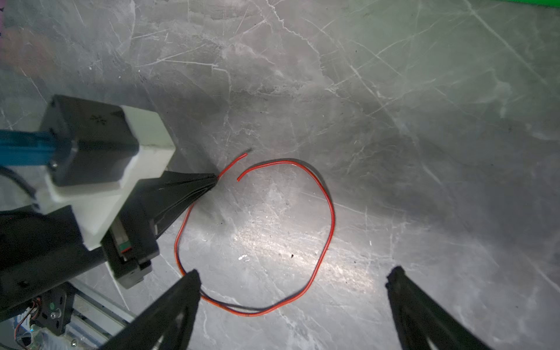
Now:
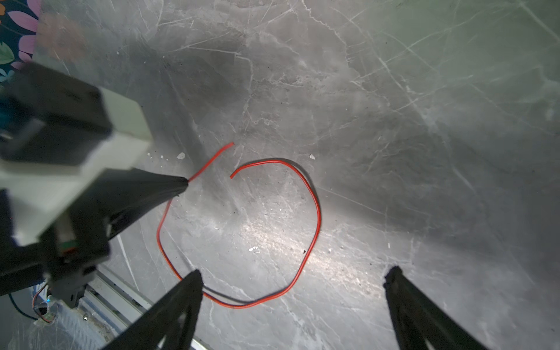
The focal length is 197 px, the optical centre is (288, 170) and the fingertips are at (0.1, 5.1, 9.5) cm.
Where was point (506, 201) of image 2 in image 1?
[471, 193]
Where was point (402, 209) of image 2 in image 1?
[380, 207]
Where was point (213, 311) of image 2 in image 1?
[206, 322]
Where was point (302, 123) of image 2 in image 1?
[282, 131]
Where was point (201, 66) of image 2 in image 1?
[178, 79]
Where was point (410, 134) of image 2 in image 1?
[383, 136]
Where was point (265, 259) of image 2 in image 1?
[255, 266]
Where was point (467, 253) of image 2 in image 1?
[441, 244]
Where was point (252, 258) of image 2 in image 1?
[242, 266]
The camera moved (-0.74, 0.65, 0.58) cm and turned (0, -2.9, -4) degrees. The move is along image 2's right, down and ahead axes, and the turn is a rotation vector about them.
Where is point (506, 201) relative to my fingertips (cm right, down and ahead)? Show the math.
In image 1: (471, 193)
Lens distortion: small
Corrected for the turn = (471, 193) rotated by (0, 2.9, 4) degrees = (488, 208)
Shift in x = 488 − 506 = -18 px
Pixels from centre = 488 − 288 = 200 px
Depth = (focal length × move right − pixels from centre × move ahead) / shift = (197 × (-0.74) − 200 × 0.58) / (-18) = (-145.78 − 116) / (-18) = -261.78 / (-18) = 14.5 cm
Right of the camera = (x − centre x) × depth / focal length = (506 − 288) × 14.5 / 197 = 16.0 cm
Down from the camera = (y − centre y) × depth / focal length = (201 − 170) × 14.5 / 197 = 2.3 cm
From the fingertips = (right, down, depth) − fingertips = (16.0, 2.3, 14.5) − (0.1, 5.1, 9.5) = (15.9, -2.8, 5.0) cm
Between the fingers? no
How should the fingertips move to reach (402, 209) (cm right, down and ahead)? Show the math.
In image 1: (380, 207)
Lens distortion: small
Corrected for the turn = (380, 207) rotated by (0, 2.9, 4) degrees = (390, 215)
Shift in x = 390 − 402 = -12 px
Pixels from centre = 390 − 288 = 102 px
Depth = (focal length × move right − pixels from centre × move ahead) / shift = (197 × (-0.74) − 102 × 0.58) / (-12) = (-145.78 − 59.16) / (-12) = -204.94 / (-12) = 17.1 cm
Right of the camera ≈ 9.9 cm
Down from the camera ≈ 3.2 cm
From the fingertips = (right, down, depth) − fingertips = (9.9, 3.2, 17.1) − (0.1, 5.1, 9.5) = (9.8, -1.9, 7.6) cm
Between the fingers? no
